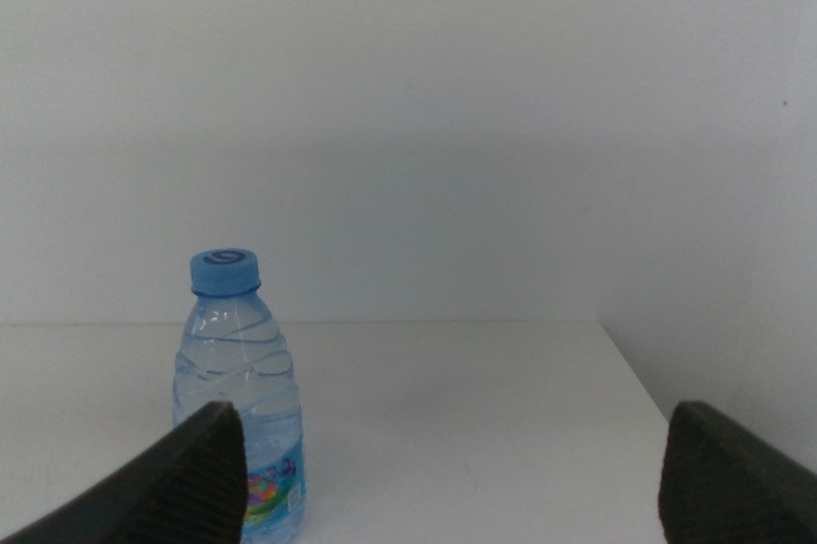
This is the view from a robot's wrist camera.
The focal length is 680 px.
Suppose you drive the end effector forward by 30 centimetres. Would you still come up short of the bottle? no
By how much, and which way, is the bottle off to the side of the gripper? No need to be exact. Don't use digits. left by nine centimetres
